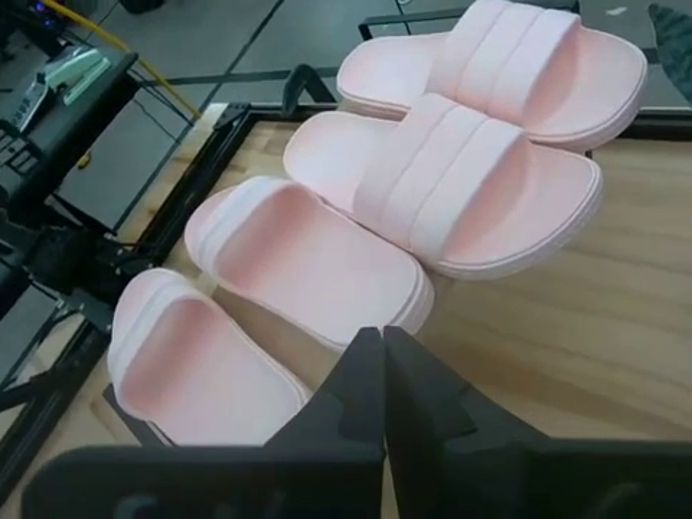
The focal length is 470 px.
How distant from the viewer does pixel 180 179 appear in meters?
0.833

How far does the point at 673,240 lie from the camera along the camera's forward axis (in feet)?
1.277

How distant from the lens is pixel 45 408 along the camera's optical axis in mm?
682

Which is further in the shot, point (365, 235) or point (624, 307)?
point (624, 307)

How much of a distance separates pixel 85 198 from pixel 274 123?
112.02 inches

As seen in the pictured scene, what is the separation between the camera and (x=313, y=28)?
2886mm

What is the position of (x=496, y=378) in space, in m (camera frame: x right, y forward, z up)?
(0.130, 0.405, -0.103)

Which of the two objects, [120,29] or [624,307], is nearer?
[624,307]

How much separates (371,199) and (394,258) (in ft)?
0.134

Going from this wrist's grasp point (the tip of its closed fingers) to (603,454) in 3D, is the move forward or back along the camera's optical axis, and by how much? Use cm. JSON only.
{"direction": "back", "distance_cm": 7.4}

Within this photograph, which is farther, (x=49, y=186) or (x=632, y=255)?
(x=49, y=186)

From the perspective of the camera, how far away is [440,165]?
0.285 metres

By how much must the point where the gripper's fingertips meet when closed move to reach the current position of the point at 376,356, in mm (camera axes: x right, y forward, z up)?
(-4, -21, 1)

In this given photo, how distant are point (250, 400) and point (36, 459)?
567mm

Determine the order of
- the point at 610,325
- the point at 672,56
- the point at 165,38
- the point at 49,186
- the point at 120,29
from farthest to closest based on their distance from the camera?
1. the point at 120,29
2. the point at 165,38
3. the point at 49,186
4. the point at 610,325
5. the point at 672,56

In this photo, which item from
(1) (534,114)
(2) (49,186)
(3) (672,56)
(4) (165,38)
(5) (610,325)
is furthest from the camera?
(4) (165,38)

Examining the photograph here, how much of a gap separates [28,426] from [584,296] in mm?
764

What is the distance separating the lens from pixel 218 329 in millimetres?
344

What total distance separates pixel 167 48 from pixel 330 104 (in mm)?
3874

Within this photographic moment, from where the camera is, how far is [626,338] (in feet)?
1.215

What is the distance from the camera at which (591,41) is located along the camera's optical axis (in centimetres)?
30.7

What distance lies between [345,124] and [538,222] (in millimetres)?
191

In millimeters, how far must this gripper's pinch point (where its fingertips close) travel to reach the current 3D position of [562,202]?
192

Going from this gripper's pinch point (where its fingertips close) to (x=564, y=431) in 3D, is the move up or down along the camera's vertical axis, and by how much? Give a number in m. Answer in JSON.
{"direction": "down", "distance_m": 0.113}

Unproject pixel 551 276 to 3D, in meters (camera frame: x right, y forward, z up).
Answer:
(0.186, 0.426, -0.015)

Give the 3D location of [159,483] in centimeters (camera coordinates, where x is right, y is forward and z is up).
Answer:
(-1.4, 3.5, -1.7)

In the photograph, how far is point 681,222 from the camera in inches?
15.49
